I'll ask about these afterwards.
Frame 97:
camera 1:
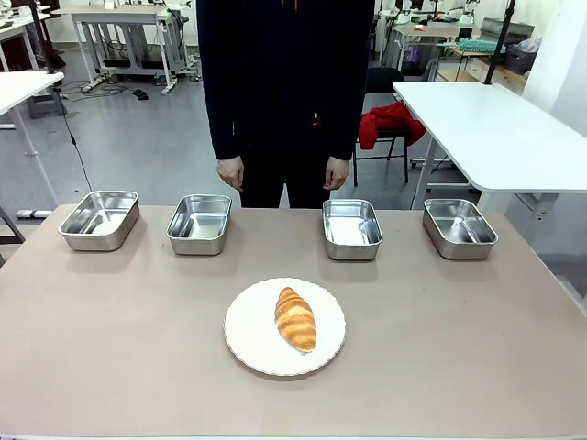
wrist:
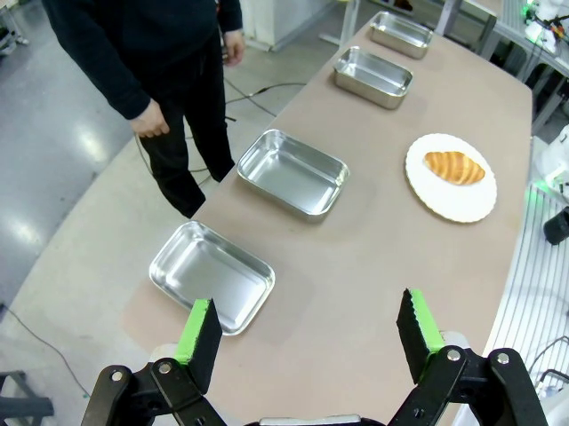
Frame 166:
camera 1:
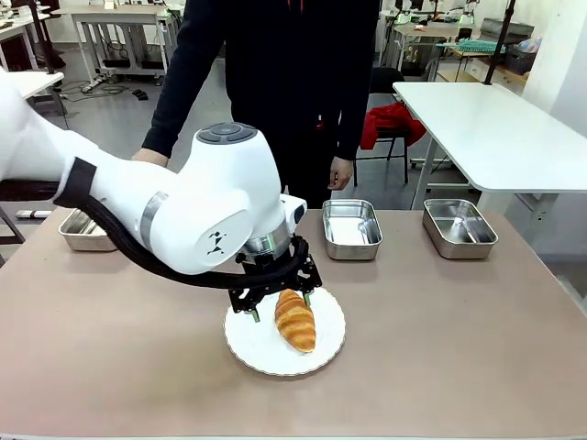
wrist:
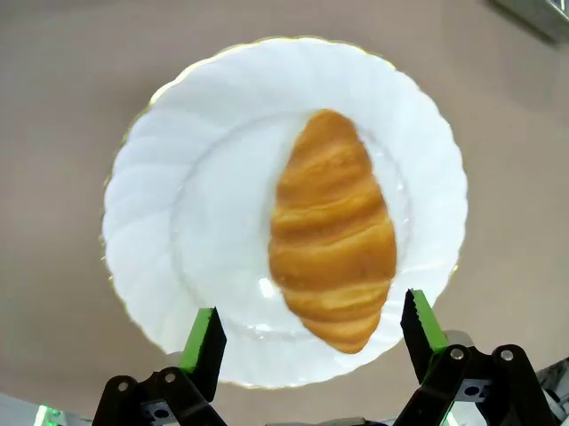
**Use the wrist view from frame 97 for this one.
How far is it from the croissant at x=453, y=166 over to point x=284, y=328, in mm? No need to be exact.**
470 mm

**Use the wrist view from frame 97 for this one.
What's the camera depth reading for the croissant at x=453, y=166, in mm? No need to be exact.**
609 mm

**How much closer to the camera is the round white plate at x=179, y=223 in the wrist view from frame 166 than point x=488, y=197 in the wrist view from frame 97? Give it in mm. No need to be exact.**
435 mm

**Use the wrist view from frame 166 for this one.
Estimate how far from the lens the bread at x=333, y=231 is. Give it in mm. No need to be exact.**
148 mm

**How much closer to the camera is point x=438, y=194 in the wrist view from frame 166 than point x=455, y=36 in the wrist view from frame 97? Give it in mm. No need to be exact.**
2173 mm

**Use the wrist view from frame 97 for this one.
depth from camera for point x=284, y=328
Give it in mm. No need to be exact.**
506 mm

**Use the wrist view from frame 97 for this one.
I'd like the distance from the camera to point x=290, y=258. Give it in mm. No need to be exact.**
557 mm

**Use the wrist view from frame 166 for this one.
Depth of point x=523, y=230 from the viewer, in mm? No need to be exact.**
227 mm

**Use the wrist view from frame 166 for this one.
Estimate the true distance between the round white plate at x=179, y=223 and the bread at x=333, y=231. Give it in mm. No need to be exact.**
83 mm

